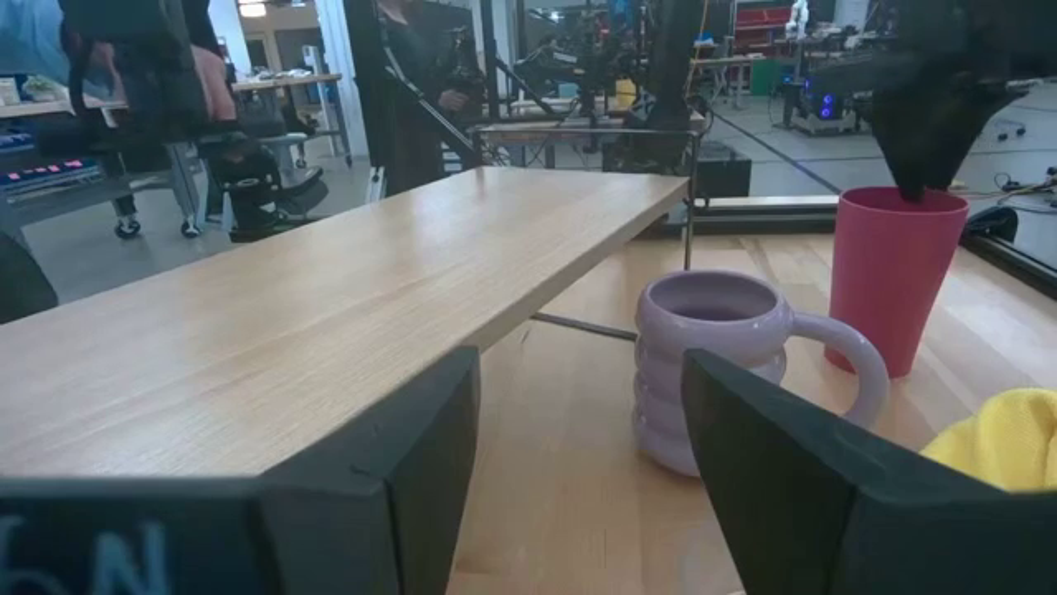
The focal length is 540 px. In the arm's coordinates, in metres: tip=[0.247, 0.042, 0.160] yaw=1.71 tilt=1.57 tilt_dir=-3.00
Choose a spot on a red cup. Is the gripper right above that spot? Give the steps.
Red cup: at (897, 233)
Going straight down, the gripper lands at: (581, 516)
Error right in the picture: about 0.237 m
Error up in the picture: about 0.258 m
Picture right, in the arm's axes = (cos(yaw), sin(yaw)) = (cos(1.71), sin(1.71)) = (-0.139, 0.990)
Picture up, in the arm's axes = (-sin(yaw), cos(yaw)) = (-0.990, -0.139)
Move = error right * picture right + error up * picture up = 0.237 * (-0.139, 0.990) + 0.258 * (-0.990, -0.139) = (-0.288, 0.199) m
New position = tip + move = (0.247, 0.042) + (-0.288, 0.199) = (-0.041, 0.241) m
Distance to move = sqrt((-0.288)^2 + 0.199^2) = 0.350 m
Lined up (within 0.02 m)? 0.350 >= 0.02, so no
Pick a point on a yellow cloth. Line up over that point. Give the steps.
Yellow cloth: at (1000, 445)
Going straight down, the gripper lands at: (581, 516)
Error right in the picture: about 0.238 m
Error up in the picture: about 0.148 m
Picture right, in the arm's axes = (cos(yaw), sin(yaw)) = (cos(1.71), sin(1.71)) = (-0.139, 0.990)
Picture up, in the arm's axes = (-sin(yaw), cos(yaw)) = (-0.990, -0.139)
Move = error right * picture right + error up * picture up = 0.238 * (-0.139, 0.990) + 0.148 * (-0.990, -0.139) = (-0.180, 0.215) m
New position = tip + move = (0.247, 0.042) + (-0.180, 0.215) = (0.067, 0.257) m
Distance to move = sqrt((-0.180)^2 + 0.215^2) = 0.280 m
Already lined up (within 0.02 m)? 0.280 >= 0.02, so no
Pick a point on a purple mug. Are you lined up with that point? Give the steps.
Purple mug: at (687, 321)
Going straight down, the gripper lands at: (581, 516)
Error right in the picture: about 0.072 m
Error up in the picture: about 0.170 m
Picture right, in the arm's axes = (cos(yaw), sin(yaw)) = (cos(1.71), sin(1.71)) = (-0.139, 0.990)
Picture up, in the arm's axes = (-sin(yaw), cos(yaw)) = (-0.990, -0.139)
Move = error right * picture right + error up * picture up = 0.072 * (-0.139, 0.990) + 0.170 * (-0.990, -0.139) = (-0.178, 0.048) m
New position = tip + move = (0.247, 0.042) + (-0.178, 0.048) = (0.069, 0.090) m
Distance to move = sqrt((-0.178)^2 + 0.048^2) = 0.184 m
Lined up (within 0.02 m)? 0.184 >= 0.02, so no
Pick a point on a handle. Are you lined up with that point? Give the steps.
Handle: at (823, 329)
Going straight down, the gripper lands at: (581, 516)
Error right in the picture: about 0.149 m
Error up in the picture: about 0.175 m
Picture right, in the arm's axes = (cos(yaw), sin(yaw)) = (cos(1.71), sin(1.71)) = (-0.139, 0.990)
Picture up, in the arm's axes = (-sin(yaw), cos(yaw)) = (-0.990, -0.139)
Move = error right * picture right + error up * picture up = 0.149 * (-0.139, 0.990) + 0.175 * (-0.990, -0.139) = (-0.194, 0.123) m
New position = tip + move = (0.247, 0.042) + (-0.194, 0.123) = (0.053, 0.165) m
Distance to move = sqrt((-0.194)^2 + 0.123^2) = 0.230 m
Lined up (within 0.02 m)? 0.230 >= 0.02, so no
